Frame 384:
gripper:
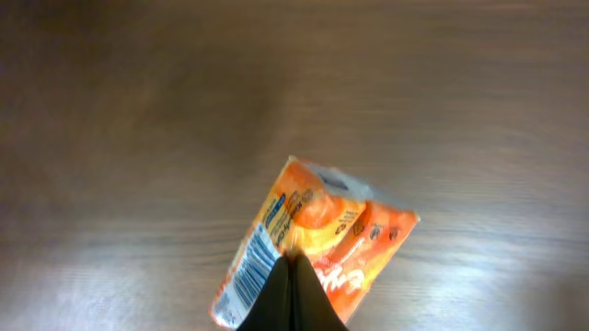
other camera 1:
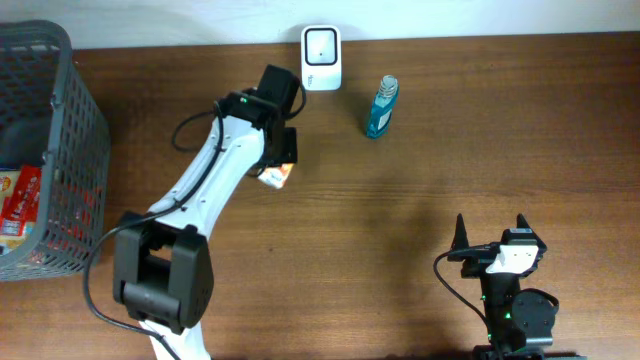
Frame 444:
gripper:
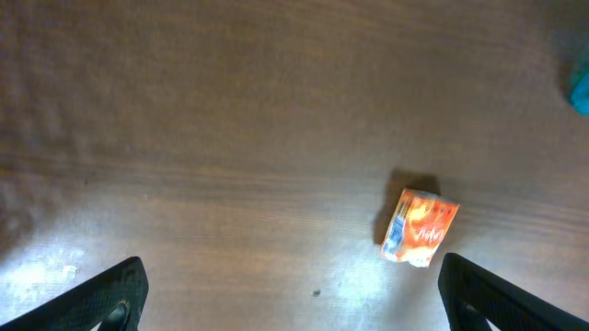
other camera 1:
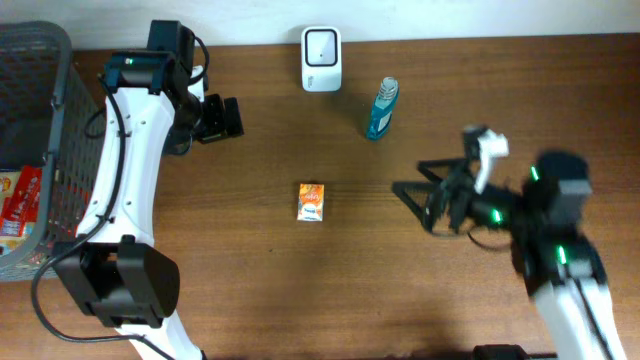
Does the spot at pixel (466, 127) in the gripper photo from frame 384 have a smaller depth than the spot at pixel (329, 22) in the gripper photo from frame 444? yes
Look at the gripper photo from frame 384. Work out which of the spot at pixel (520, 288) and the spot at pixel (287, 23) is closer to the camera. spot at pixel (287, 23)
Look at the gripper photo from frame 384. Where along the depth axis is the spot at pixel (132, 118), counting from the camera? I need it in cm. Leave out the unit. 19.6
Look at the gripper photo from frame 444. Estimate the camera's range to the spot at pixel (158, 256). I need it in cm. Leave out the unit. 29.5
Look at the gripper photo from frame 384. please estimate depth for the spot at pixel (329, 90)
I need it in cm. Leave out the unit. 19.0
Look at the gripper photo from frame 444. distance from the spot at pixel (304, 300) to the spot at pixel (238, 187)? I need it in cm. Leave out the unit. 15.1
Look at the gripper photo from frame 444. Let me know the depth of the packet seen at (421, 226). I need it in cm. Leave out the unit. 29.0
